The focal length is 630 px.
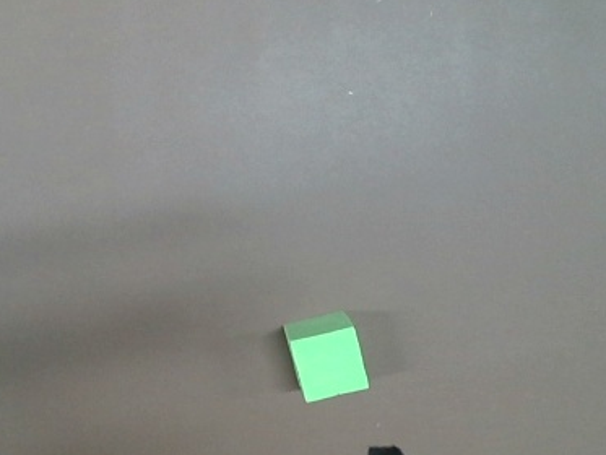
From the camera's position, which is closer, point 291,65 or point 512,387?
point 291,65

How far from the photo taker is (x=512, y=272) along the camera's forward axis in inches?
24.96

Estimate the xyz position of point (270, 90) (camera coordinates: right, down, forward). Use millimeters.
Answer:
(-31, -129, 590)

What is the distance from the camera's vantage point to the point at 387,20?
1.943 ft

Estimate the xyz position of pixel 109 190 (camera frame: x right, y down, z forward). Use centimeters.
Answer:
(-18.6, -3.5, 58.7)

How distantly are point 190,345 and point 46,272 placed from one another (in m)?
0.159

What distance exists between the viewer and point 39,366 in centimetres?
60.2

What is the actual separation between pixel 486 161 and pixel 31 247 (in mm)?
444

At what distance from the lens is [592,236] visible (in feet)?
2.088

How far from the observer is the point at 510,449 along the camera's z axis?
0.657 m

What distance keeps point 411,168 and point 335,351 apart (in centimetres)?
18.7

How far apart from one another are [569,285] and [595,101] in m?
0.175

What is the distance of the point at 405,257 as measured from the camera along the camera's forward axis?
0.622m

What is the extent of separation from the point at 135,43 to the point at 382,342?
37.2 centimetres

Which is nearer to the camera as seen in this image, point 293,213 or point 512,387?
point 293,213

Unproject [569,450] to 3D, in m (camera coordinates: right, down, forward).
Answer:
(0.265, 0.224, 0.663)

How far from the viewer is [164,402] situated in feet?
2.029

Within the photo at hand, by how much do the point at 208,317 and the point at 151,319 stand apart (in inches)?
2.21

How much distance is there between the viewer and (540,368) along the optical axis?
64.9 cm

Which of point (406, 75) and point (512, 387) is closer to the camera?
point (406, 75)

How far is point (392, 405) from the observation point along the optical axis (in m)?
0.641
